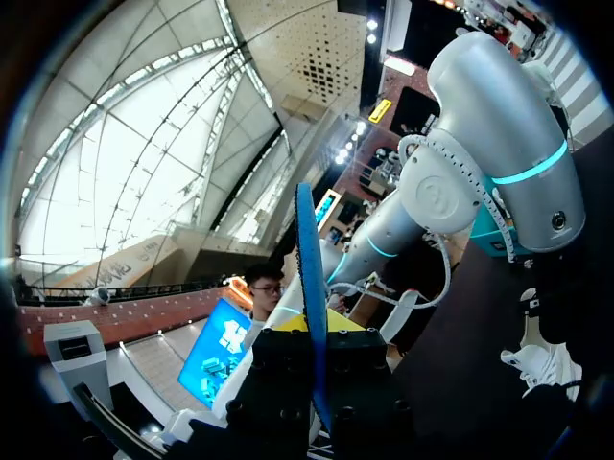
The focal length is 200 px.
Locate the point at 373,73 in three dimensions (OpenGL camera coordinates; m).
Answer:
(1.684, 5.154, -4.700)

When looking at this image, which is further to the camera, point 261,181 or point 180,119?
point 261,181

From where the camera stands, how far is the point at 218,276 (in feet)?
18.85

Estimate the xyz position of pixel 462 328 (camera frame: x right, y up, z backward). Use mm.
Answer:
(496, -322, -520)

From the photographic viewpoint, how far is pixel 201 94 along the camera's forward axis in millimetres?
3106

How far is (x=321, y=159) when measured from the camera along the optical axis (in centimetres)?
699.6

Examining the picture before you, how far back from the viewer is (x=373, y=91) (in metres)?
5.32

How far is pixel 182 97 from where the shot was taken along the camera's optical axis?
271.7cm

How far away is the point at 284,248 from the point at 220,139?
15.380 ft

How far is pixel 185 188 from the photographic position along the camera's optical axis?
4.05m

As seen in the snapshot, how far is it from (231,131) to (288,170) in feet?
8.36

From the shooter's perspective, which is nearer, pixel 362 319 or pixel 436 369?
pixel 436 369

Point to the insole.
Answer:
[308, 260]

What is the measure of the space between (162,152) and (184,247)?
2.48 metres

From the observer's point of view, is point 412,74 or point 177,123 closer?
point 177,123

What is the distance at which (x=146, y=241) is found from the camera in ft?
10.70

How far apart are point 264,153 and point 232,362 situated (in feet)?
19.42

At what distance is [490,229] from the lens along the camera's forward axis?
56.6 centimetres
